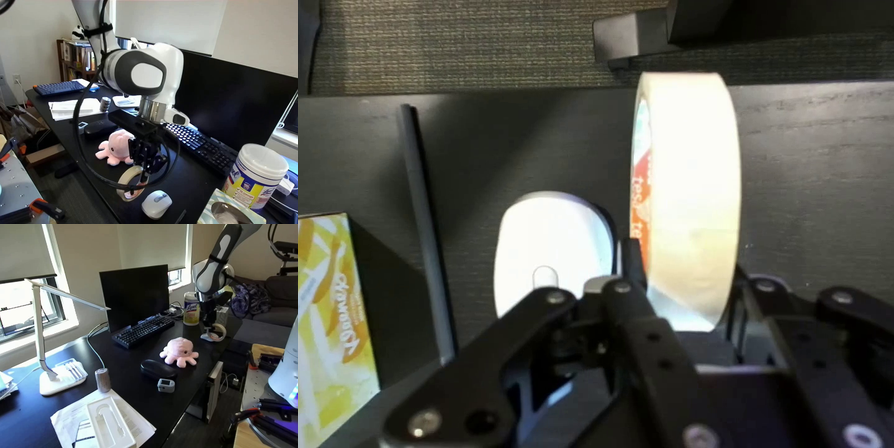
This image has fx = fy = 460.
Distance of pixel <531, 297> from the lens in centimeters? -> Approx. 12.2 centimetres
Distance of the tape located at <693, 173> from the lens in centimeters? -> Approx. 13.7 centimetres
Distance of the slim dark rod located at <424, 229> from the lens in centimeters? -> Approx. 25.9 centimetres
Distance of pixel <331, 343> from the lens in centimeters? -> Approx. 23.9 centimetres
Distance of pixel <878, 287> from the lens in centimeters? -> Approx. 24.4 centimetres
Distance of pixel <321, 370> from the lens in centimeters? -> Approx. 23.0 centimetres
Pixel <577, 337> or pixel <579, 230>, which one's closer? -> Pixel <577, 337>
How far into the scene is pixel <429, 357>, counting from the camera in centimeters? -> Approx. 27.4 centimetres
